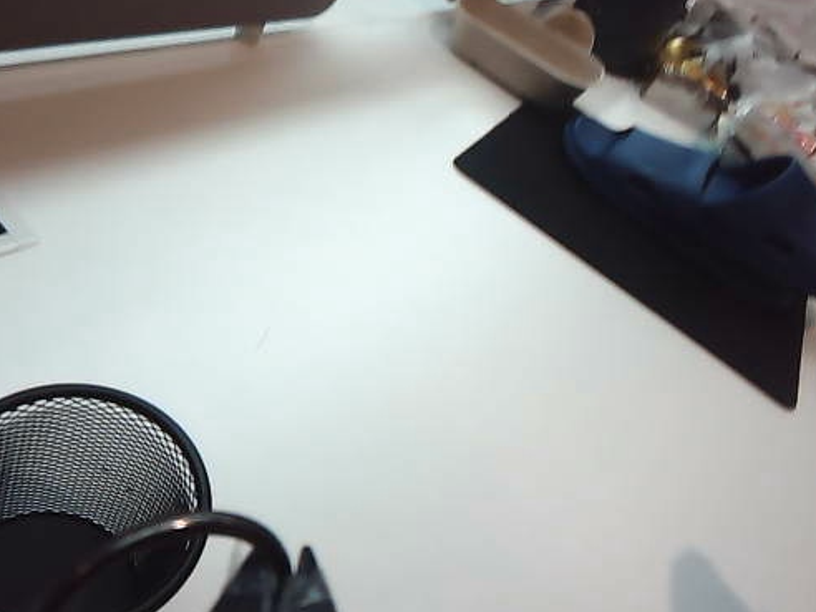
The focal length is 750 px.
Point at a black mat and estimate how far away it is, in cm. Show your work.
Pixel: (636, 266)
Endpoints: (493, 128), (800, 354)
Apparent size = sqrt((800 - 493)^2 + (354 - 128)^2) = 381 px
Real size ≈ 36.2 cm
Depth = focal length * real size / apparent size = 750 * 36.2 / 381 = 71.3 cm
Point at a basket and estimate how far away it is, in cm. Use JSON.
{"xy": [63, 513], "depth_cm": 33.5}
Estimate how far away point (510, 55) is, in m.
0.84
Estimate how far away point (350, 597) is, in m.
0.37
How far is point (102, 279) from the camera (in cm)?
44.4
